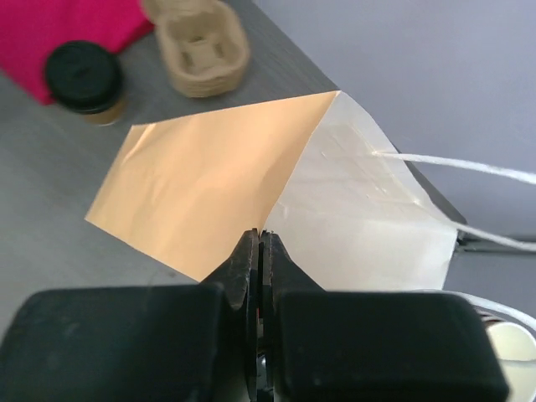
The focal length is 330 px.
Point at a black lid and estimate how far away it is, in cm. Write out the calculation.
Position in the image: (82, 71)
Opposite edges: (68, 107), (99, 46)
Span in the image = √((99 − 68)² + (107 − 46)²) = 68 px
Physical span ≈ 8.1 cm
Distance = focal length × physical span ÷ span in the image = 330 × 8.1 ÷ 68 = 39.3 cm
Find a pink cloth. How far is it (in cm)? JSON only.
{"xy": [34, 25], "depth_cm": 44.0}
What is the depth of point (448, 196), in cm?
60.9
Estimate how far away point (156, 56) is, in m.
0.502
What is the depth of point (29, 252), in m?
0.428
